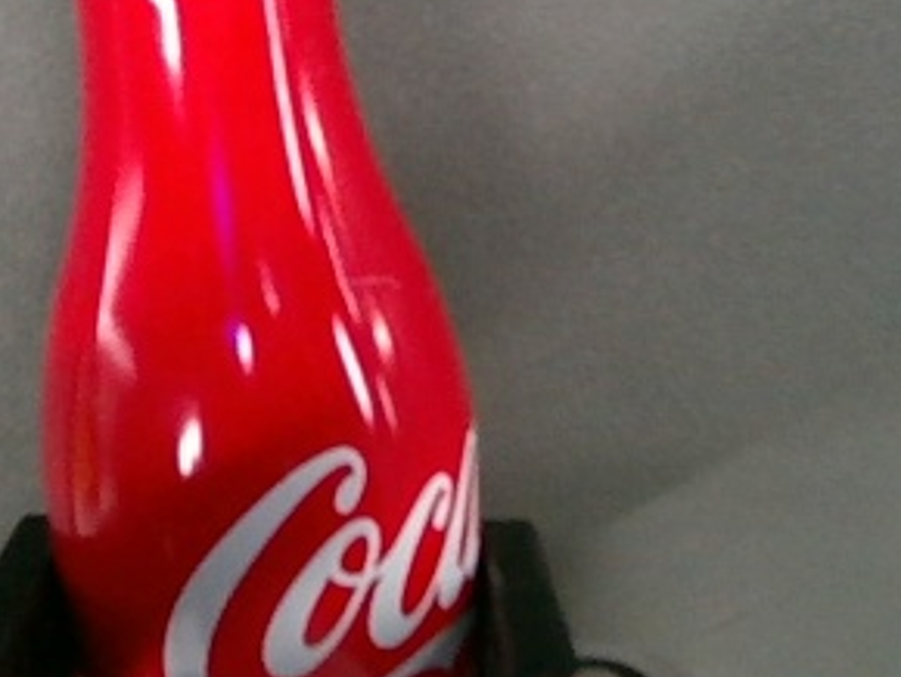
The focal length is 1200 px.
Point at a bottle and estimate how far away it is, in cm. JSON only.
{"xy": [256, 442], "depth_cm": 12.0}
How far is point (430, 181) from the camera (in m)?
0.159
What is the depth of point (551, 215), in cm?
16.0
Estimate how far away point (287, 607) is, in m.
0.123
